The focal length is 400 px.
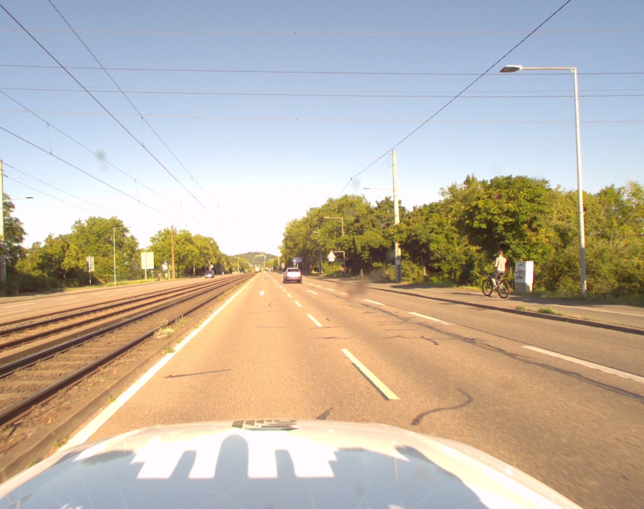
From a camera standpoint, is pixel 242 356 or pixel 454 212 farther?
pixel 454 212

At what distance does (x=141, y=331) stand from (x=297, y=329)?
4465mm

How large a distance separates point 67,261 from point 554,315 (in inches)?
1813

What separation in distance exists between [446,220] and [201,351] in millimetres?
25350

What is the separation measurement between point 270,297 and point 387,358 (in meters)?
15.7

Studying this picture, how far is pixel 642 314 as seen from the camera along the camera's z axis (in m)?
11.7

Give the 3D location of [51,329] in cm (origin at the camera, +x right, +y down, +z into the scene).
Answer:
(-832, 228, 1104)

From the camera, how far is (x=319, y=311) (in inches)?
568

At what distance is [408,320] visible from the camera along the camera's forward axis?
38.8 ft

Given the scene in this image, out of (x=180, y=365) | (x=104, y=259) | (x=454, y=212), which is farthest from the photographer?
(x=104, y=259)

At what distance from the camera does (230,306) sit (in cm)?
1636

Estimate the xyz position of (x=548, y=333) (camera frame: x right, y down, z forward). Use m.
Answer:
(4.87, 1.73, 9.64)

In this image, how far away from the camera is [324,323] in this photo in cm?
1112

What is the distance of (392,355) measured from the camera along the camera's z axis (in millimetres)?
7159

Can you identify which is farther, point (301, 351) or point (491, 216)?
point (491, 216)

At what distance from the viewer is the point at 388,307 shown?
51.5 ft

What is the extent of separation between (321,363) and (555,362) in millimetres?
3572

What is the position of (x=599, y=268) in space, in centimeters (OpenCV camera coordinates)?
(1301, 73, 2155)

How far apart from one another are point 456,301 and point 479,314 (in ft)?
15.7

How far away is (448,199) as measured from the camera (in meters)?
32.0

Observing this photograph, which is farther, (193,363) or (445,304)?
(445,304)

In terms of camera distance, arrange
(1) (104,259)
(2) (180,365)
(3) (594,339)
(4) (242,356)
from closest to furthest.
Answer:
(2) (180,365)
(4) (242,356)
(3) (594,339)
(1) (104,259)

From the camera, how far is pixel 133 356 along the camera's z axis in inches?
278
